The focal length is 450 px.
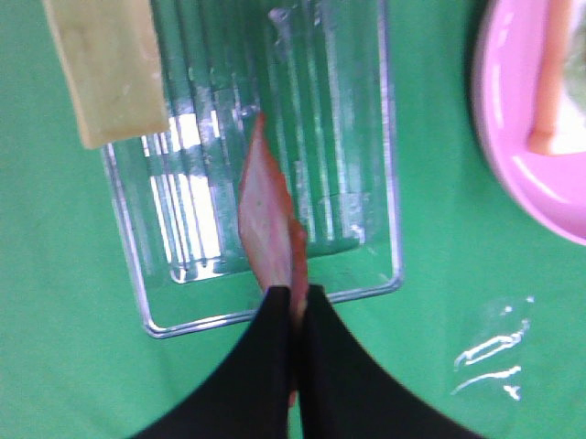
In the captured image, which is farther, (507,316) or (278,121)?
(507,316)

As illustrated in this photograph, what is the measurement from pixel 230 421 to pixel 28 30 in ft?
0.78

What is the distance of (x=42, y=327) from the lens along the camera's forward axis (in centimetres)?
26.6

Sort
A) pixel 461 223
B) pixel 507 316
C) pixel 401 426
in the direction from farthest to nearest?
pixel 507 316 > pixel 461 223 > pixel 401 426

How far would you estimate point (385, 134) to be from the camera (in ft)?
0.86

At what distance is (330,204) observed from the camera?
0.883ft

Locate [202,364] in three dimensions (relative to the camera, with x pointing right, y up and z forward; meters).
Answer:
(-0.056, -0.104, 0.286)

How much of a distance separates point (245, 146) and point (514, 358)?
237 millimetres

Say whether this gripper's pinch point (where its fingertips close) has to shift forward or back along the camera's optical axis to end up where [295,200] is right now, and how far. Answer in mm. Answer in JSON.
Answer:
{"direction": "forward", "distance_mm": 145}

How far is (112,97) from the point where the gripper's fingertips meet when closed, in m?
0.13

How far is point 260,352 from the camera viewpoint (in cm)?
8.4

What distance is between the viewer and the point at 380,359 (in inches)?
11.90

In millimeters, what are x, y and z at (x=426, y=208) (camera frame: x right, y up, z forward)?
(84, -6, 280)

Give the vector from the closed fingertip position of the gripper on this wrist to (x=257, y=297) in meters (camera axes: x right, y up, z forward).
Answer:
(-0.021, -0.029, 0.159)

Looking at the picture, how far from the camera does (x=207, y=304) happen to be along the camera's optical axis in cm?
27.7

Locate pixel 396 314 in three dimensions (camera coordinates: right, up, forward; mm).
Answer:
(68, -75, 296)

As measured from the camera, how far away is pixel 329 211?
0.27 metres

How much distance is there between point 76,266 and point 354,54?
19.8 cm

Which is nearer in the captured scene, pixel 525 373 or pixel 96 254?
pixel 96 254

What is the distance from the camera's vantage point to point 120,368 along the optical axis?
27.8cm

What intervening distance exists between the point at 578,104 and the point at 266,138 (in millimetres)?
169

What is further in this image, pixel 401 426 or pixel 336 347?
pixel 336 347

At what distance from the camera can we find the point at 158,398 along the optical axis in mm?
287

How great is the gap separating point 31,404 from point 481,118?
12.26 inches

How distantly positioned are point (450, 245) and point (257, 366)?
0.23 metres

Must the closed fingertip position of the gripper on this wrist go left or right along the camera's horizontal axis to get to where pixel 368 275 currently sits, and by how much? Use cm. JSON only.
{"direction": "right", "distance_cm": 4.9}

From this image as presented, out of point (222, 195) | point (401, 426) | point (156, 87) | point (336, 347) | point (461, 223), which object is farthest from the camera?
point (461, 223)
